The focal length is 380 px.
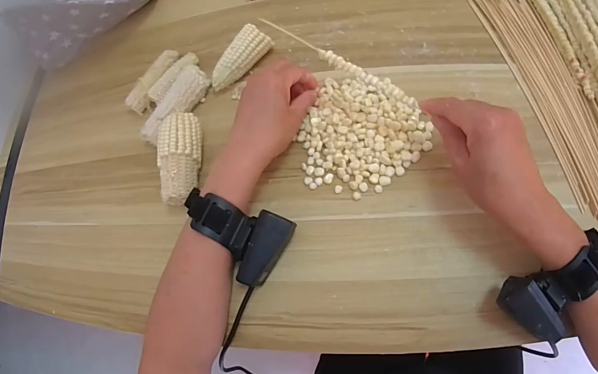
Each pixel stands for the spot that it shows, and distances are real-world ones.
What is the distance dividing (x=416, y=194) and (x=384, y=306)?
11.0 cm

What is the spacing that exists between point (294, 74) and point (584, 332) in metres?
0.363

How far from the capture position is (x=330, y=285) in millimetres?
339

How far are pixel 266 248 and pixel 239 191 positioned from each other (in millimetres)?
56

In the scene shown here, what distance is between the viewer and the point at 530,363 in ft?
2.780

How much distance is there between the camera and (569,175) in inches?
12.08

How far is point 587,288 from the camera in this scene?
21.9 cm

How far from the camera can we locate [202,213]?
12.86 inches

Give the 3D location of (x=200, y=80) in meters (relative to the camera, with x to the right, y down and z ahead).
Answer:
(-0.121, -0.126, 0.434)

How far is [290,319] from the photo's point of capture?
0.341m

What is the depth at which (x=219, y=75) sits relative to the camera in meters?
0.426

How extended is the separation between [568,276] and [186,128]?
0.390 metres

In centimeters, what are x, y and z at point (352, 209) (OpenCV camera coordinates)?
(5.1, 2.2, 35.9)

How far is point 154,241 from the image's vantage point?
0.411 m

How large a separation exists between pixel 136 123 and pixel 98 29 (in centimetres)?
23.4

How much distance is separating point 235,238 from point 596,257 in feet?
1.005

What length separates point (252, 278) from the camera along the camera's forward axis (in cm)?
33.9

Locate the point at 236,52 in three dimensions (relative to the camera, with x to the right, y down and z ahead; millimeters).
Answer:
(-76, -155, 420)
